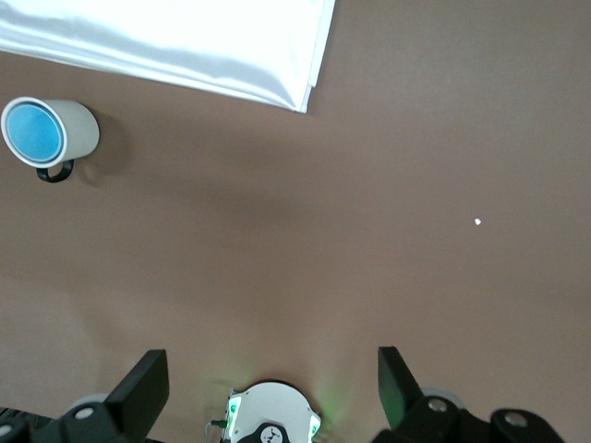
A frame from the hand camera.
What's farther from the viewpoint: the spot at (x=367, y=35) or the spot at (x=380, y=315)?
The spot at (x=380, y=315)
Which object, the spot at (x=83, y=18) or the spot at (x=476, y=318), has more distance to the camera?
The spot at (x=476, y=318)
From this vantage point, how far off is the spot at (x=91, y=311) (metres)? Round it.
Around 0.68 m
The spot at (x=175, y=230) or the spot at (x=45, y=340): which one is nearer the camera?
The spot at (x=175, y=230)
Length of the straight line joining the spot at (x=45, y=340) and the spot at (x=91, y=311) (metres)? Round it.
Around 0.14 m
